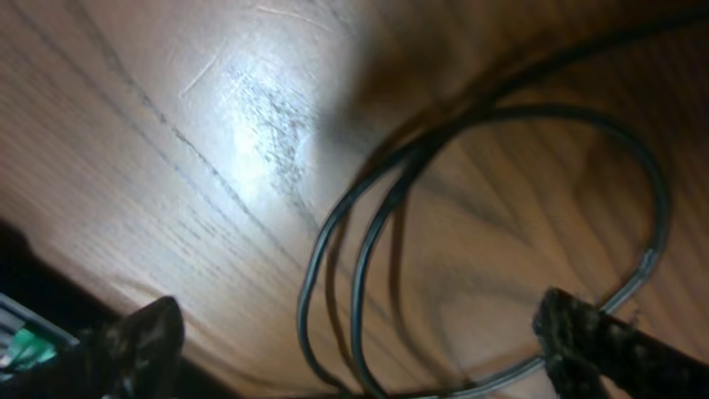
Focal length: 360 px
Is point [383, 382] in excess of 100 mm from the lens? yep
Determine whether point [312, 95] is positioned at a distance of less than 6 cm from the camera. nope
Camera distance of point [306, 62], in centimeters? 12.1
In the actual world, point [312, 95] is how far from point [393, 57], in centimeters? 3.1
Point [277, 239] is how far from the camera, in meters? 0.163
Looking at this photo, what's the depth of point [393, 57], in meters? 0.117
